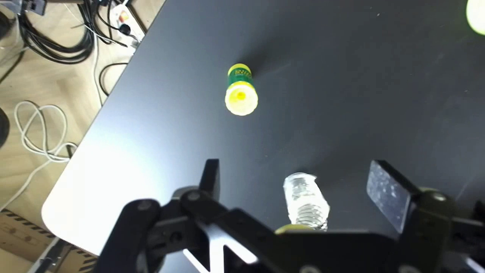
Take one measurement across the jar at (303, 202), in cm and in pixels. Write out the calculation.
True span: about 5.4 cm
Edges: (287, 206), (324, 199)
Span in pixels = sqrt((324 - 287)^2 + (206 - 199)^2) = 38 px
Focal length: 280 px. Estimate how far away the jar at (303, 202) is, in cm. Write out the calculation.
Distance = focal length * true span / span in pixels = 280 * 5.4 / 38 = 39.8 cm
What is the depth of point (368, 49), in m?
0.366
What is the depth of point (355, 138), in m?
0.420
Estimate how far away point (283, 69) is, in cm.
37.3
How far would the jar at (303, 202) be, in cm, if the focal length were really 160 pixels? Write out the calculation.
Distance = focal length * true span / span in pixels = 160 * 5.4 / 38 = 22.7 cm
